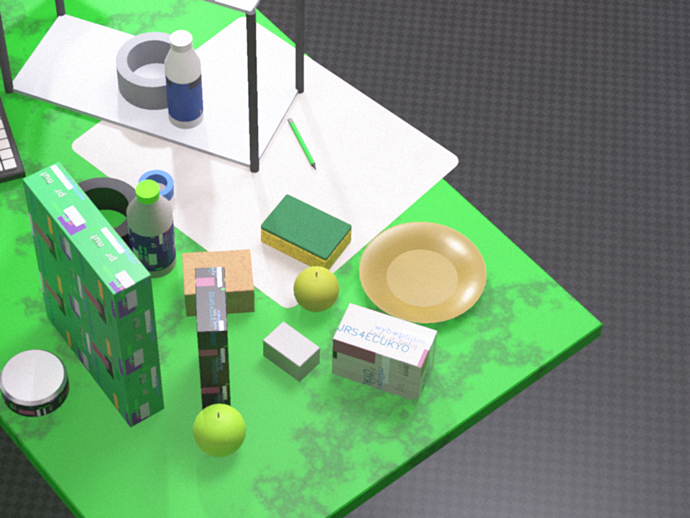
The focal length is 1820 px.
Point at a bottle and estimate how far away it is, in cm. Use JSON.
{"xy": [152, 229], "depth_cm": 232.9}
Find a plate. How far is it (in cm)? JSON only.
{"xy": [422, 272], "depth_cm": 242.1}
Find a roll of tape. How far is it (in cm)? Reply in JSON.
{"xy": [137, 58], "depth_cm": 261.7}
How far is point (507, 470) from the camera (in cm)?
295.9
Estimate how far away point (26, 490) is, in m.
2.915
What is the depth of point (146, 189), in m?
2.309
